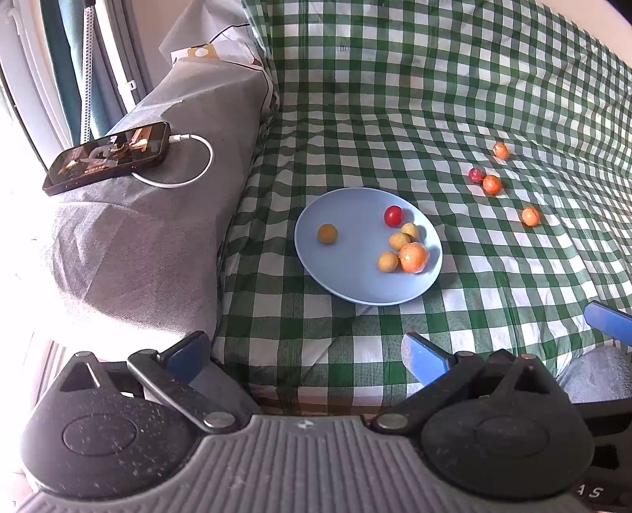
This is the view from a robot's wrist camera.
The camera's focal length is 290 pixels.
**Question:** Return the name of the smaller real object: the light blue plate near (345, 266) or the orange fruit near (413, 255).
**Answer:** the orange fruit

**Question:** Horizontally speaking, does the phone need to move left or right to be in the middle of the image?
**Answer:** right

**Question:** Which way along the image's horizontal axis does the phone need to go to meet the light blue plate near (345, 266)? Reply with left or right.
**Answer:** right

